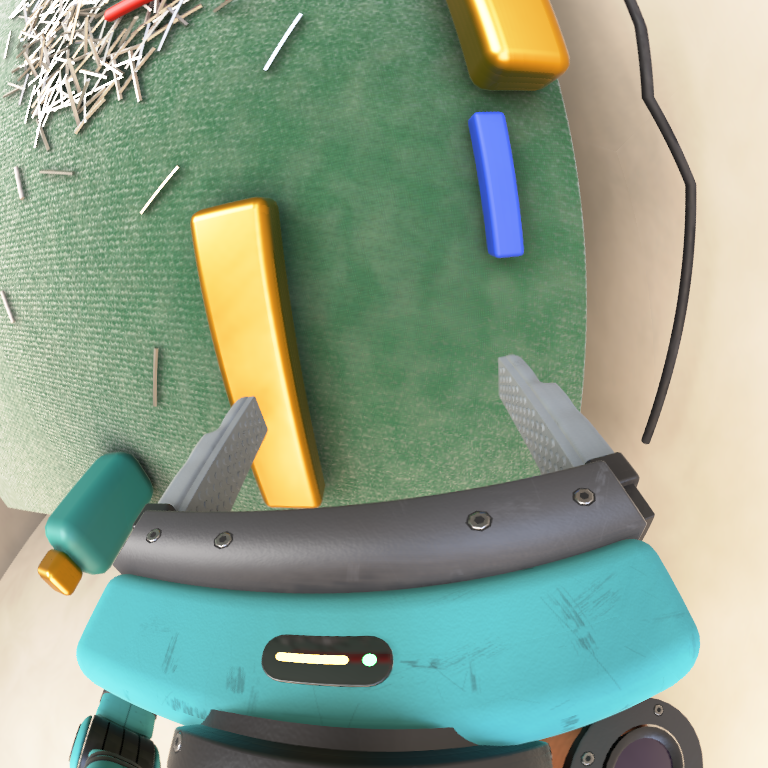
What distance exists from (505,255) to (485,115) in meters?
0.132

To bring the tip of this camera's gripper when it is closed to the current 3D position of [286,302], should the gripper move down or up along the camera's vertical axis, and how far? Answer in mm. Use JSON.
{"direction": "up", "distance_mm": 83}

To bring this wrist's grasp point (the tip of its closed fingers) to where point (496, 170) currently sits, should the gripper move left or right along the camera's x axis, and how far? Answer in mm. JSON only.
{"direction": "right", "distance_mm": 102}

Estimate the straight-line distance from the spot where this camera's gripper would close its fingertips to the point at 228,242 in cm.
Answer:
21.4

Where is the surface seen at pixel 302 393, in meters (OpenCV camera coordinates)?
(-0.087, 0.010, 0.359)

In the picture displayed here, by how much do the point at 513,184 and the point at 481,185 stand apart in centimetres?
3.1

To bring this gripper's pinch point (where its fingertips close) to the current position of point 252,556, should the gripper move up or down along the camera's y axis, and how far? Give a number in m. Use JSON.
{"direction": "down", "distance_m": 0.027}

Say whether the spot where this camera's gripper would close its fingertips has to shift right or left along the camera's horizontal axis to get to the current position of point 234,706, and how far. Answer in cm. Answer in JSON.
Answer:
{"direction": "left", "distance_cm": 1.7}

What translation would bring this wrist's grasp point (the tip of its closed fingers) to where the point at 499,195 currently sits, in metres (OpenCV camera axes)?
(0.105, -0.172, 0.108)

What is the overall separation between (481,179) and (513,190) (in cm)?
3.1

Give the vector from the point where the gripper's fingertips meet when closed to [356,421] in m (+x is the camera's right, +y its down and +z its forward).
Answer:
(-0.029, 0.039, 0.251)

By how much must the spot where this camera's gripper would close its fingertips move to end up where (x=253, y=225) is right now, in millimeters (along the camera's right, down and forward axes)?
(-107, -139, 103)

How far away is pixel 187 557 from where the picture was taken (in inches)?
2.21

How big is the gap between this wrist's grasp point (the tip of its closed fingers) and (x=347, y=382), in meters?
0.230

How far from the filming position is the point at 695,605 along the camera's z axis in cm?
38.8

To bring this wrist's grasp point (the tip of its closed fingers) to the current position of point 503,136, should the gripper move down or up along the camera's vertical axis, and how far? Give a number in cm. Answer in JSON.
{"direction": "up", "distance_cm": 22.2}

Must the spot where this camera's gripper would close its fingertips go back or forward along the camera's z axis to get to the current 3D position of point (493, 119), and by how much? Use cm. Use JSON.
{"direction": "forward", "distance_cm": 7.5}

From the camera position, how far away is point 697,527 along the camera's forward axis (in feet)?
1.411

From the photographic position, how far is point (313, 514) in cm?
6.4

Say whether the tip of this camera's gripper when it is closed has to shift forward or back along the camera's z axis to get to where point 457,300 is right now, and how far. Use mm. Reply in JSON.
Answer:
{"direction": "forward", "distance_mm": 184}
